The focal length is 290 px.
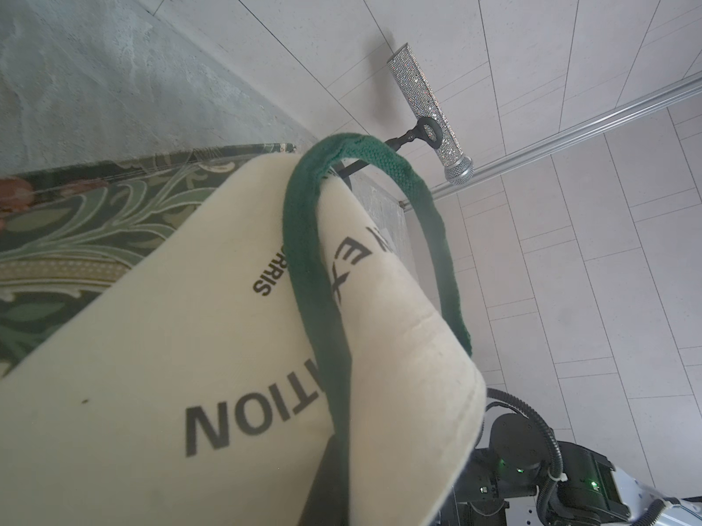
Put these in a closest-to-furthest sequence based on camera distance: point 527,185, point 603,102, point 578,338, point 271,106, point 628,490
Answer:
point 628,490
point 271,106
point 603,102
point 578,338
point 527,185

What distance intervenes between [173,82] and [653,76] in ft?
2.984

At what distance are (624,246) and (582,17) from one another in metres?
0.521

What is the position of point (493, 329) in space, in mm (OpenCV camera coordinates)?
(433, 192, 874)

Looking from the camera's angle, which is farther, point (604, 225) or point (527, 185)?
point (527, 185)

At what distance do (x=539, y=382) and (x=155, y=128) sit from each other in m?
0.988

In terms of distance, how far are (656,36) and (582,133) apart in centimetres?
23.9

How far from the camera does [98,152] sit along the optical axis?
0.258 meters

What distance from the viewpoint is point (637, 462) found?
0.690 meters

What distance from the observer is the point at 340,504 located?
2.87 inches

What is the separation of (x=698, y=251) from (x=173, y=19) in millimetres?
1072

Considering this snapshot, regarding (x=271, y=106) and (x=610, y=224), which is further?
(x=610, y=224)

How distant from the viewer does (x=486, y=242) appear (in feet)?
2.934

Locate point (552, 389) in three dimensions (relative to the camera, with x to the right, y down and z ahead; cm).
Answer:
(55.8, 32.8, 78.9)

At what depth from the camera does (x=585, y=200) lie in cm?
76.6

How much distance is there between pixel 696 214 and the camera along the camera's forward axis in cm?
65.6

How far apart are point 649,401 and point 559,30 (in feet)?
2.606

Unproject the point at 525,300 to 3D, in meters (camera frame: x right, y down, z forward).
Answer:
(0.504, 0.102, 0.834)

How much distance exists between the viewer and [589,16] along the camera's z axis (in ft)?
1.537

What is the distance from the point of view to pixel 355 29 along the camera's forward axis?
423mm

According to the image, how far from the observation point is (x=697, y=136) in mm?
656

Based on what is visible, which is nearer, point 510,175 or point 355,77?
point 355,77

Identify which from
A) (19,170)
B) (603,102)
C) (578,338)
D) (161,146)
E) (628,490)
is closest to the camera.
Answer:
(19,170)
